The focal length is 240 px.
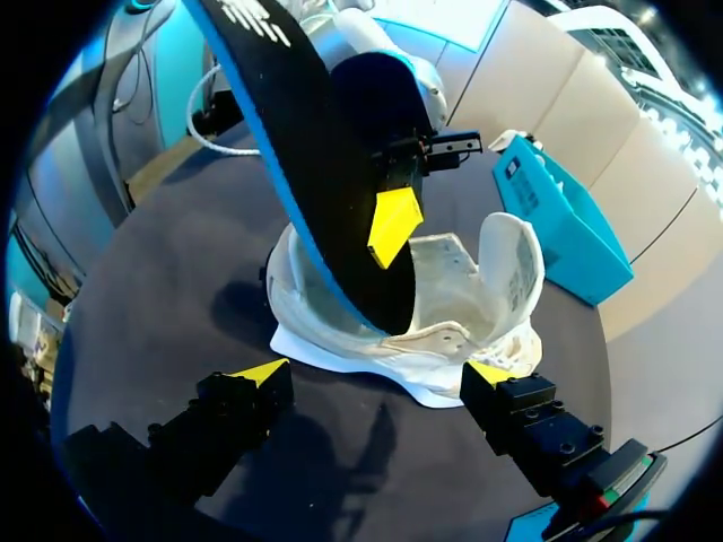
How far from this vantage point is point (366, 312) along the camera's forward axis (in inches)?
4.03

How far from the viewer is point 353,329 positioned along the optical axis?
0.142 meters

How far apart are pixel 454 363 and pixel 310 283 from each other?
0.109m

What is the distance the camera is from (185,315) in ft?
0.597

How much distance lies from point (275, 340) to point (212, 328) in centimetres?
7.0

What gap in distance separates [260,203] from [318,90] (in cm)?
25.1

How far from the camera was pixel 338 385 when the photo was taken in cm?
19.8

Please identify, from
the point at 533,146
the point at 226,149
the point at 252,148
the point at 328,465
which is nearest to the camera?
the point at 328,465

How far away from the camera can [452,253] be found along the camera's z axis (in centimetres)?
16.9

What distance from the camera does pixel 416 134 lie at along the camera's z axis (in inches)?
5.88

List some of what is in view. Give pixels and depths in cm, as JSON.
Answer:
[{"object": "insole", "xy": [304, 147], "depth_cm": 6.7}]

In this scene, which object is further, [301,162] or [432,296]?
[432,296]

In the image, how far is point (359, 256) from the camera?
0.331ft

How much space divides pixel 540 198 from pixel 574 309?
0.785 feet

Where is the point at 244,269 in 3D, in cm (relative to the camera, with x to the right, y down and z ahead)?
(-14.4, -0.9, 23.0)

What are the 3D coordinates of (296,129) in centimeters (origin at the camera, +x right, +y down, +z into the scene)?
(-2.6, -4.8, 6.3)

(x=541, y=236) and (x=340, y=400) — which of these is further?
(x=541, y=236)

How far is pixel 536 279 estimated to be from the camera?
9.6 centimetres
